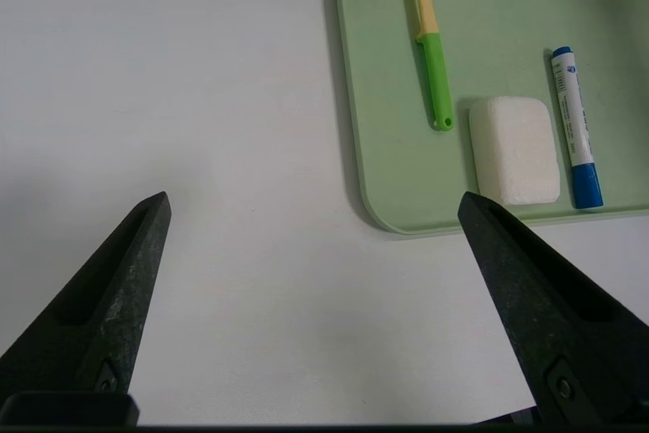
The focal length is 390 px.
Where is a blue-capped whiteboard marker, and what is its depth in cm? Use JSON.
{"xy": [586, 187], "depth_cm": 32.9}
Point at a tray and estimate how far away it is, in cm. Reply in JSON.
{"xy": [503, 35], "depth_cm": 34.1}
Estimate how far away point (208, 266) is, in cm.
24.6
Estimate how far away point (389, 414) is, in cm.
26.7
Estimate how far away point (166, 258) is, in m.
0.239
